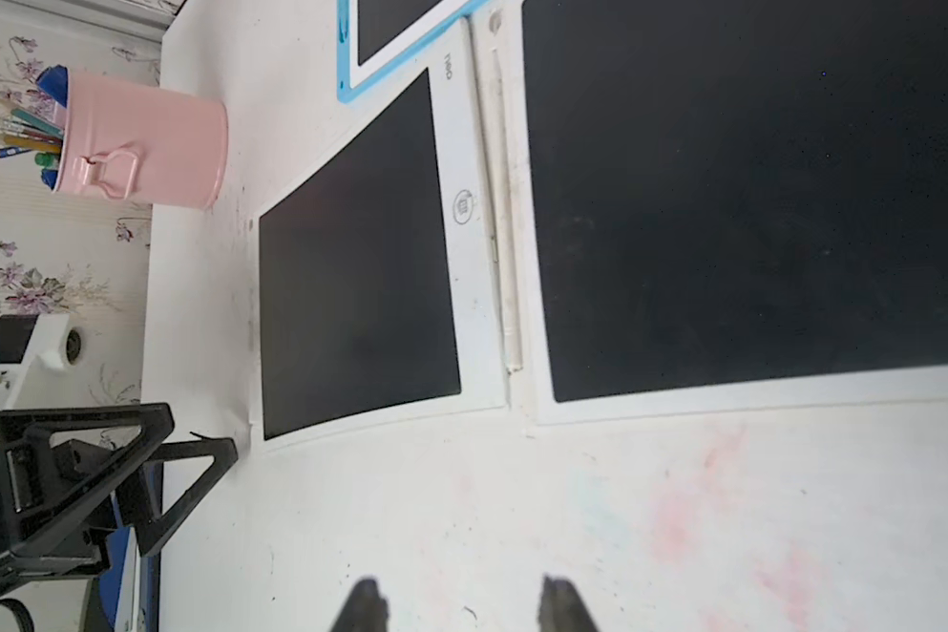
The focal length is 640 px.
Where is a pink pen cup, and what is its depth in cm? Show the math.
Location: (144, 135)
Edges: (136, 199), (152, 87)
Size in the image = √((152 − 136)² + (199 − 87)²) = 113 px
Real size ≈ 8.3 cm
Depth = focal length × real size / size in the image = 640 × 8.3 / 113 = 47.0 cm
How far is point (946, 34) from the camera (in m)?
0.139
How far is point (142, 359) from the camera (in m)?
0.761
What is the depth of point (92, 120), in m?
0.467
